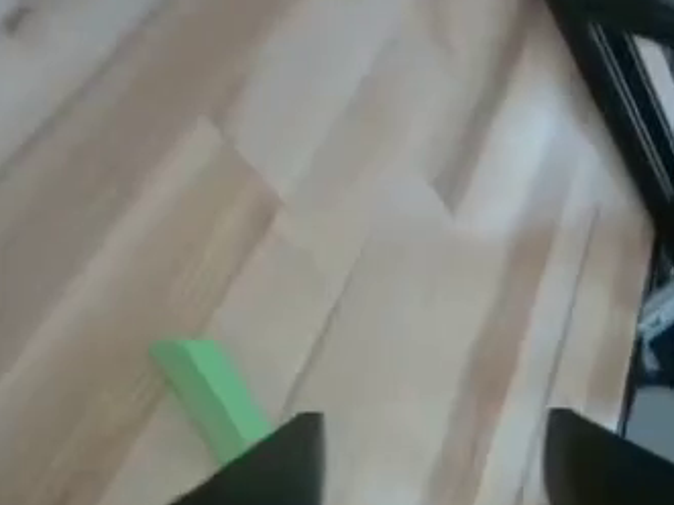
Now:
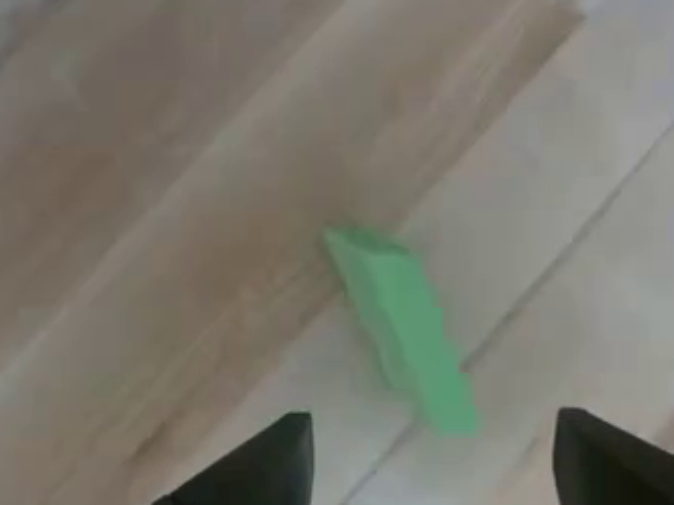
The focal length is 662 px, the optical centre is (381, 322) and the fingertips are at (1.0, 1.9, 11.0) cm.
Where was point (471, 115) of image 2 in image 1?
[229, 265]
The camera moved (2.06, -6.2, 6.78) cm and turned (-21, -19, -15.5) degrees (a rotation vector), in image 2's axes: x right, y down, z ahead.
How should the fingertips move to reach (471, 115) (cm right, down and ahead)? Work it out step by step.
Match in image 1: (229, 265)
Lens distortion: small
Corrected for the turn = (229, 265) rotated by (21, 19, 15.5) degrees = (505, -9)
Disparity in y = -9 − 115 = -124 px
Pixels from centre = -9 − 322 = -331 px
Depth = (focal length × move down − pixels from centre × move ahead) / disparity = (662 × (-6.2) − (-331) × 6.78) / (-124) = (-4104.4 − (-2244.18)) / (-124) = -1860.22 / (-124) = 15.0 cm
Right of the camera = (x − centre x) × depth / focal length = (471 − 381) × 15.0 / 662 = 2.0 cm
Down from the camera = (y − centre y) × depth / focal length = (115 − 322) × 15.0 / 662 = -4.7 cm
From the fingertips = (right, down, depth) − fingertips = (2.0, -4.7, 15.0) − (1.0, 1.9, 11.0) = (1.0, -6.6, 4.0) cm
Would closing now pinch that exact spot? no
